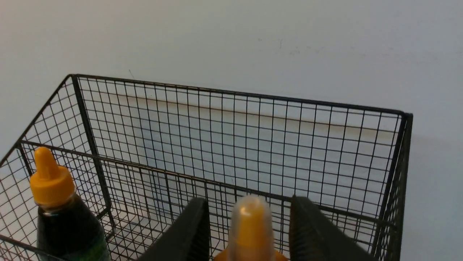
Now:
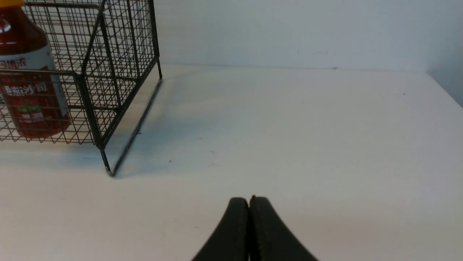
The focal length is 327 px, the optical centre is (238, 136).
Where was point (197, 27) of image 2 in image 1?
[433, 239]
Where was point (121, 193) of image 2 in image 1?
out of view
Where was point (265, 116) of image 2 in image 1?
out of view
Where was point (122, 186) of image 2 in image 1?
out of view
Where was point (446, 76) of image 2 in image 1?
out of view
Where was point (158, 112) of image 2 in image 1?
out of view
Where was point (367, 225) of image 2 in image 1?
out of view
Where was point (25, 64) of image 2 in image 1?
out of view
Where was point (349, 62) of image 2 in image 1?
out of view
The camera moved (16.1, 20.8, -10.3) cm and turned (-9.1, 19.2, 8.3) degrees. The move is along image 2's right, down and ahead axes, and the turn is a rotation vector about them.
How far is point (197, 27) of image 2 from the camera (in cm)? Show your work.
In image 1: (433, 239)
Lens distortion: small
Corrected for the turn = (433, 239) rotated by (9.1, -19.2, -8.3) degrees = (309, 157)
Parallax in y = 157 - 27 = 130 px
Pixels from centre = 157 - 136 = 21 px
Depth = (focal length * move down - pixels from centre * move ahead) / parallax = (327 * 20.8 - 21 * (-10.3)) / 130 = (6801.6 - (-216.3)) / 130 = 7017.9 / 130 = 54.0 cm
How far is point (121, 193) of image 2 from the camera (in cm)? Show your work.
In image 1: out of view, so can't triangulate
Depth ≈ 33.8 cm
